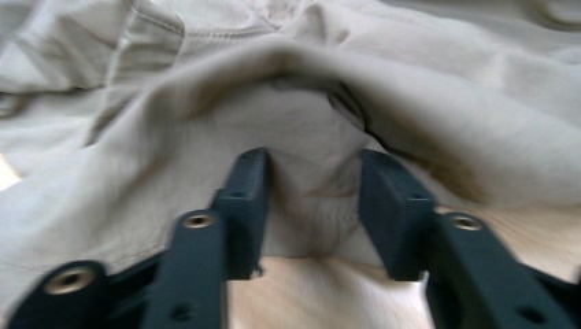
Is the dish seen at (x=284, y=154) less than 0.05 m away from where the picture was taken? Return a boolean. The camera can't see the dish from here.
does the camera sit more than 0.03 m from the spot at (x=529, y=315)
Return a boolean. true
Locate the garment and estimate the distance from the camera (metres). (x=300, y=103), 0.114 m
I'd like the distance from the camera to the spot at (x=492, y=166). roughly 0.098 m
